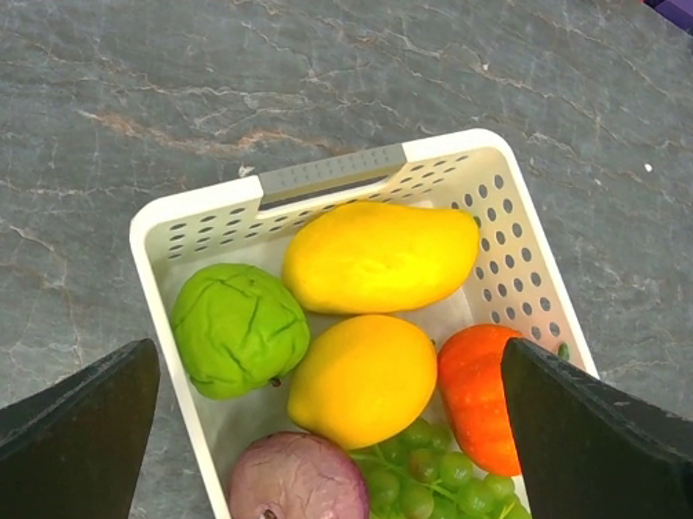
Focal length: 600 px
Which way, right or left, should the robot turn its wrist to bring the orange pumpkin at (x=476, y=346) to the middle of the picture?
right
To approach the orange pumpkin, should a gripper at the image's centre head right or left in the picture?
right
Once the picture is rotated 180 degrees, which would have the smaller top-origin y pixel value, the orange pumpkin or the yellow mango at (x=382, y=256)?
the orange pumpkin
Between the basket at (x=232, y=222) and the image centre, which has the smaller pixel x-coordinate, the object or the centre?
the object
